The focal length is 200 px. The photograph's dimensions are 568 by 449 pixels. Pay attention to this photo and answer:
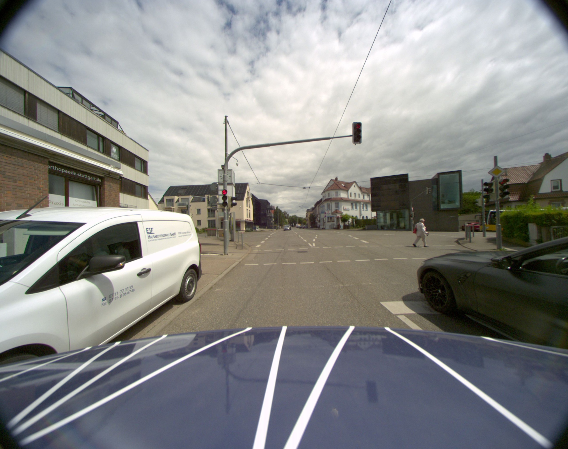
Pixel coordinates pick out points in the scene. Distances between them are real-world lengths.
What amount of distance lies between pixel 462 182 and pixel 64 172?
43.5m

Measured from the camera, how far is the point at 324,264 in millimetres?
7806

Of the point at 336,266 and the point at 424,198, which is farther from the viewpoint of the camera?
the point at 424,198

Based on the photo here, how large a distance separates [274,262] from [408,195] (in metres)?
34.7

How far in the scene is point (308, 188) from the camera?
31.1 metres

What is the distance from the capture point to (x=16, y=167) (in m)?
5.71

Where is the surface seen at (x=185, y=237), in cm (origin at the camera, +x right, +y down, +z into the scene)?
(-206, 23, 414)

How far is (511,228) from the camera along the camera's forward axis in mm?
10272

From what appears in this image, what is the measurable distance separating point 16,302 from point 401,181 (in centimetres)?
4123

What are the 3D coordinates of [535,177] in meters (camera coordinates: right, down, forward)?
(36.63, -7.25, 29.12)

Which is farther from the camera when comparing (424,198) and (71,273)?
(424,198)

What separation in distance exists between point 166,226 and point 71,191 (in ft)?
24.1

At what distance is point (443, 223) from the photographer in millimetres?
32815

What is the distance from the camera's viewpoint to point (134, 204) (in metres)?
21.5

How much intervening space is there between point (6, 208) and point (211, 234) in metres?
17.5

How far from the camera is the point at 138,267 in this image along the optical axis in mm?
2752

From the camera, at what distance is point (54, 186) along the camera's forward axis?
7074 millimetres

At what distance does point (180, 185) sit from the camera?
179ft

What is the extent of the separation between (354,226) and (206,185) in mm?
39594

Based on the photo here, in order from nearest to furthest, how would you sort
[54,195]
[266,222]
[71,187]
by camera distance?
[54,195] → [71,187] → [266,222]

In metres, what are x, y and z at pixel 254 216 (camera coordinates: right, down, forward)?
(-10.01, -3.36, 65.75)

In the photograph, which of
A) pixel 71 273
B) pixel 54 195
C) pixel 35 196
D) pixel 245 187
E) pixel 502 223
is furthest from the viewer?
pixel 245 187

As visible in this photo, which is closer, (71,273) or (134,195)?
(71,273)
